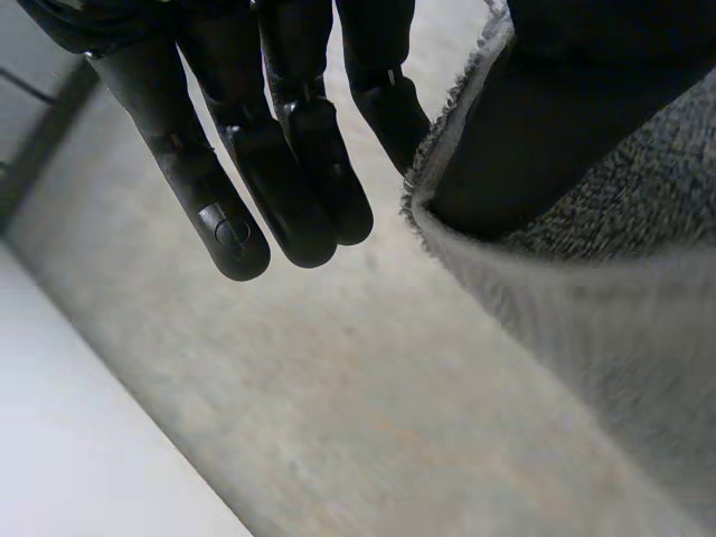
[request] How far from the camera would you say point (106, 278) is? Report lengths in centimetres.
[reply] about 90.4 cm
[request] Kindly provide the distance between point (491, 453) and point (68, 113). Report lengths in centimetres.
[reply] about 132.0 cm
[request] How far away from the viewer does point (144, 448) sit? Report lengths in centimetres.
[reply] about 64.0 cm
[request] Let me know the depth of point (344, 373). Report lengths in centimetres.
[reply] about 60.2 cm
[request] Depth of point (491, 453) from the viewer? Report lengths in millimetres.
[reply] about 491 mm
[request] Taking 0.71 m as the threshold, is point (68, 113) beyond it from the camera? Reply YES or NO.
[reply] YES
